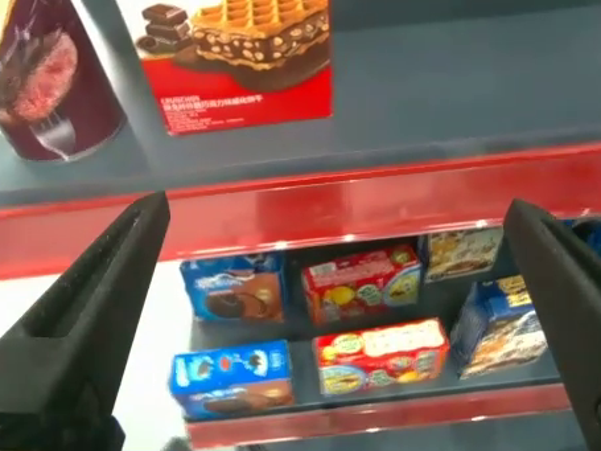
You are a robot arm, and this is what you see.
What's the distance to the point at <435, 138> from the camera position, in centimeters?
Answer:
It's roughly 21.5 centimeters from the lens.
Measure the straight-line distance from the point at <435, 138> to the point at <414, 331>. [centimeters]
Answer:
Around 29.3 centimeters, point to point.
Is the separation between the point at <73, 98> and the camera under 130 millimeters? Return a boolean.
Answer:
false
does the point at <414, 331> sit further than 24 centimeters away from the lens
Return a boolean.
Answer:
true
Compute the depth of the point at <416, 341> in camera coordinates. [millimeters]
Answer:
That's 450 millimeters.
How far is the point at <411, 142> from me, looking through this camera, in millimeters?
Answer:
That's 214 millimeters.
